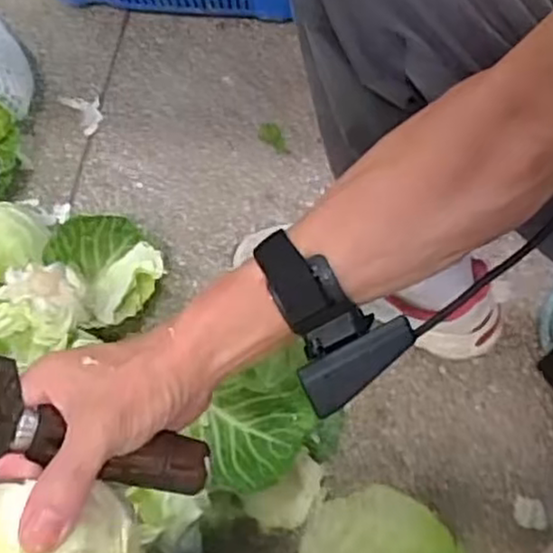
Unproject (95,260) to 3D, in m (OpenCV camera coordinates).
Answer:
(-0.197, -0.022, 0.756)

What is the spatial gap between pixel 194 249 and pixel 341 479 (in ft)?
0.905

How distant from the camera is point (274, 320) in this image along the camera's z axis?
0.386 metres

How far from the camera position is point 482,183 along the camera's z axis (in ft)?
1.206

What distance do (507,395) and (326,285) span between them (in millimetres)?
422

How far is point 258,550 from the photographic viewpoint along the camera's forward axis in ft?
2.272

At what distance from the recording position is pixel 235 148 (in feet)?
2.673

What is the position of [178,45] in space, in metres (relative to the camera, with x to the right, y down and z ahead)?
(-0.128, -0.301, 0.860)

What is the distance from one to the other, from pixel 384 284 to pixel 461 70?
13.4cm

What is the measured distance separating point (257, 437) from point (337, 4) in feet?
1.381

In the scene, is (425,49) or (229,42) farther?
(229,42)

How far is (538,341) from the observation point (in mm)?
738

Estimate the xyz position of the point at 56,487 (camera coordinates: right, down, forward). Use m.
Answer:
(-0.100, 0.092, 0.334)

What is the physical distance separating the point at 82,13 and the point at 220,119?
0.830 feet

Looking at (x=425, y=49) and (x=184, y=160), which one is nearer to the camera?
(x=425, y=49)

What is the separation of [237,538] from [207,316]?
14.59 inches

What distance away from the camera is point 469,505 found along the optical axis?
706 mm

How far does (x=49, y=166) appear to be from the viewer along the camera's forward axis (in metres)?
0.810

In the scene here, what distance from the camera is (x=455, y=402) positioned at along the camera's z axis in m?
0.734

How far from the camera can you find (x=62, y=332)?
0.690 meters
